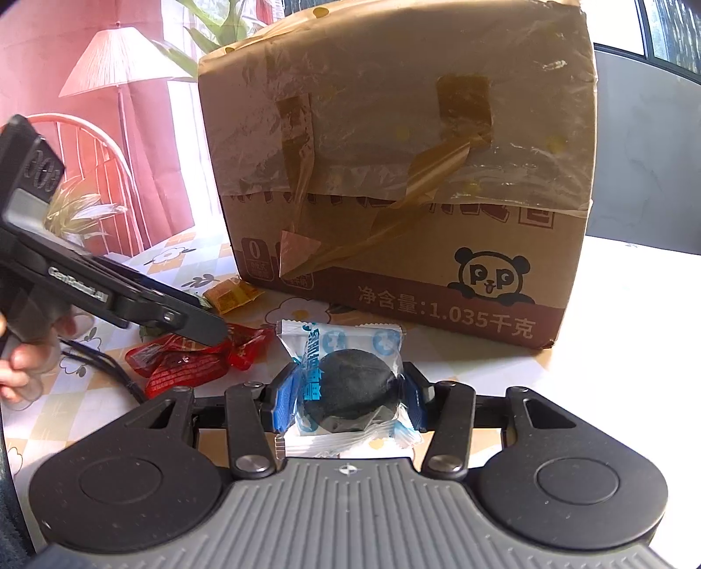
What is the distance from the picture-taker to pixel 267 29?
0.17m

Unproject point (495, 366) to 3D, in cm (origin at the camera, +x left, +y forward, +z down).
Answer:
(-9.2, 18.8, 4.8)

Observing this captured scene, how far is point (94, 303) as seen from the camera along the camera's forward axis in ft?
0.39

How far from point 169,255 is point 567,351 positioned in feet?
1.60

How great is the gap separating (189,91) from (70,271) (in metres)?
0.58

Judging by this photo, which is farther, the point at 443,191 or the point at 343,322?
the point at 343,322

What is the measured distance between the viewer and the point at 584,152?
123 millimetres

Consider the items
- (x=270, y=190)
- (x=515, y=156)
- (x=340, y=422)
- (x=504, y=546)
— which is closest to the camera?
(x=504, y=546)

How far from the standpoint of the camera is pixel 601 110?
890 millimetres

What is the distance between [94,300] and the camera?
0.390 feet

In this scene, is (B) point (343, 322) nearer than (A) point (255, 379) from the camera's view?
No

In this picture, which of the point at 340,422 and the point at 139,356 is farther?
the point at 139,356

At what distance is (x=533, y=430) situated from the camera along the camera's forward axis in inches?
2.46

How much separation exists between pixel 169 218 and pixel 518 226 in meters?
0.60

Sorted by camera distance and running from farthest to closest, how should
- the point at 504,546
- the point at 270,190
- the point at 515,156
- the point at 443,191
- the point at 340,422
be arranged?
the point at 270,190, the point at 443,191, the point at 515,156, the point at 340,422, the point at 504,546

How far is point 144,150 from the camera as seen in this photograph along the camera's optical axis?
46.6 centimetres

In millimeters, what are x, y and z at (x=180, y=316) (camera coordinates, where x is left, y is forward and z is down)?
(89, 158, 14)

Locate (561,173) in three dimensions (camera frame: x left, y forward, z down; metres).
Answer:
(-0.109, 0.135, -0.060)

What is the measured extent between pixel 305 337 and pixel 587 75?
0.608 ft

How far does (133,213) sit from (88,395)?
40.2 centimetres

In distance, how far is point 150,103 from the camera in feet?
1.45

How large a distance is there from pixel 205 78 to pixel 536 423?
1.012 ft

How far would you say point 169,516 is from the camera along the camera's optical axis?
0.125 feet
